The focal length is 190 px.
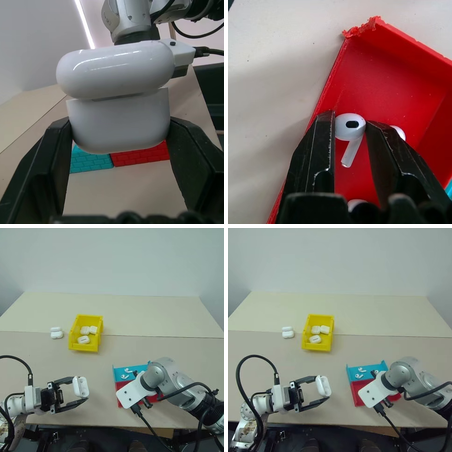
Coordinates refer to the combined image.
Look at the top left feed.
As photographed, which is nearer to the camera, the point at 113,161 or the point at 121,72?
the point at 121,72

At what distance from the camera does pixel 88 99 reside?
0.265ft

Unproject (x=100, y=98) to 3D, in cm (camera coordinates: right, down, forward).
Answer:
(-0.5, -0.6, 8.3)

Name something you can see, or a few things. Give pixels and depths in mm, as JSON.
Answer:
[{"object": "white case", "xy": [116, 95], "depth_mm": 82}]

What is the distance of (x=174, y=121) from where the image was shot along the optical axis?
89mm

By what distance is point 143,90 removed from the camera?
3.10 inches

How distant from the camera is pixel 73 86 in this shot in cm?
7.3

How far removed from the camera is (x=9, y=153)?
33.8cm

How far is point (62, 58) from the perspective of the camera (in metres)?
0.075

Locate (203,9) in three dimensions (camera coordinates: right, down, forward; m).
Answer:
(0.135, -0.153, 0.278)

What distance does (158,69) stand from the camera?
0.241 ft

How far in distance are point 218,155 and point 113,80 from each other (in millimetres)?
46

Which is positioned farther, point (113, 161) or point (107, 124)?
point (113, 161)

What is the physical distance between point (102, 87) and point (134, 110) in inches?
0.78

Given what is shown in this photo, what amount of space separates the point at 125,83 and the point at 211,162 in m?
0.041

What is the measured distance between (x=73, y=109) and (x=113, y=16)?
189 millimetres

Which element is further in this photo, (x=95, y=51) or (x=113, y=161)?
(x=113, y=161)

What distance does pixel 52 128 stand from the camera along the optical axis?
79mm
